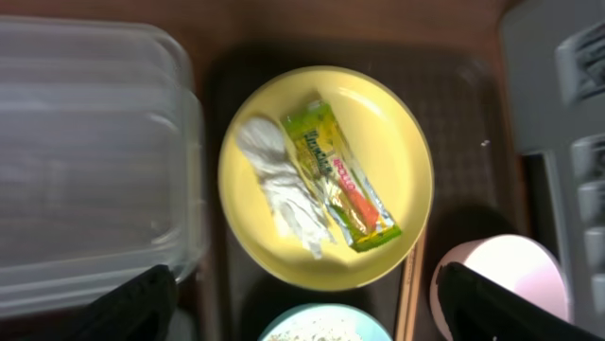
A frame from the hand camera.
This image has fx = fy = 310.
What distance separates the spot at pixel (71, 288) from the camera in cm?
22
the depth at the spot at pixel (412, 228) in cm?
27
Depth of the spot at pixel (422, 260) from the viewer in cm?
29
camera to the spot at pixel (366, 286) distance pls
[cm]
27
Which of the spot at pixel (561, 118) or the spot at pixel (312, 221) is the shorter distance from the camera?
spot at pixel (312, 221)
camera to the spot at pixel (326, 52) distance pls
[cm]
29
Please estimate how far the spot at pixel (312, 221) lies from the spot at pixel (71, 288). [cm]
18
